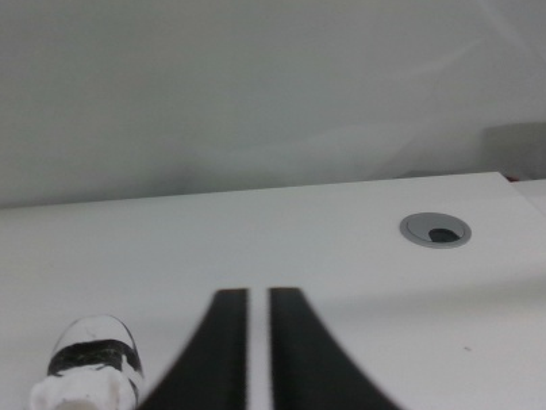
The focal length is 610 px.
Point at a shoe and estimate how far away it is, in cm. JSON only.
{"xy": [93, 371], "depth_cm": 27.7}
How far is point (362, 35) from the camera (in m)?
0.580
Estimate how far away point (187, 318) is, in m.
0.419
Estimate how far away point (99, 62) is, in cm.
55.2
